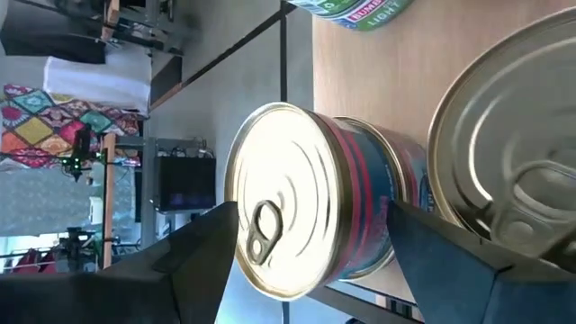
From the end effector fingertips to the red-and-blue tin located at (315, 211) it is 0.004m.
